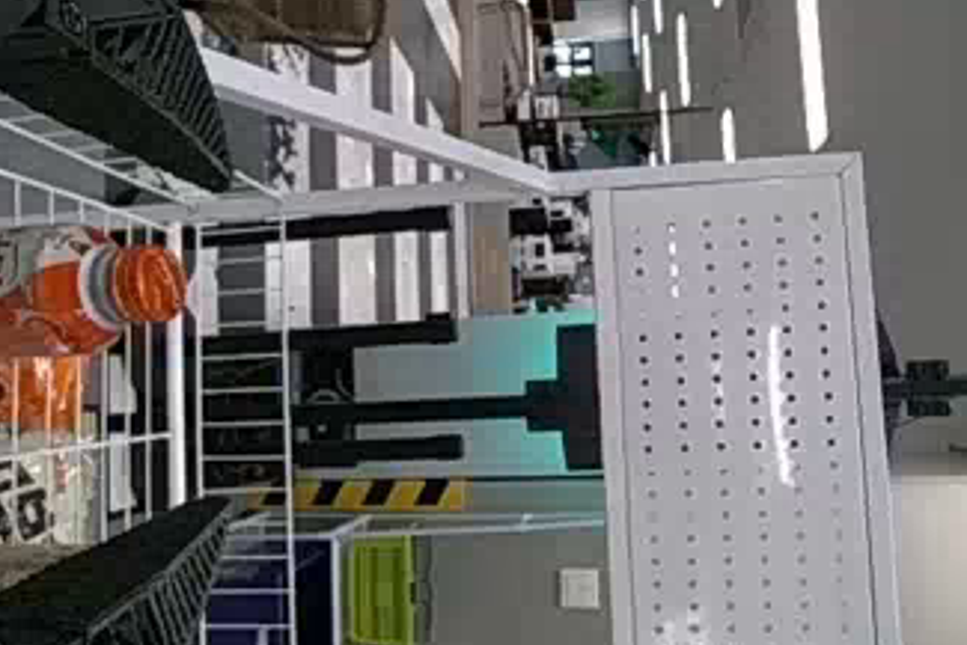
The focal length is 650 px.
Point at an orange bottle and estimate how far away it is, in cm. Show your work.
Pixel: (49, 289)
Opposite edges: (63, 227), (68, 352)
Span in the image = sqrt((68 - 63)^2 + (352 - 227)^2) = 125 px
Physical span ≈ 6.0 cm
Distance = focal length * physical span / span in the image = 650 * 6.0 / 125 = 31.2 cm
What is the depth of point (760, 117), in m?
4.698
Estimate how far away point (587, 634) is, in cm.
201.5
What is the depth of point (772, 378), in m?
0.455
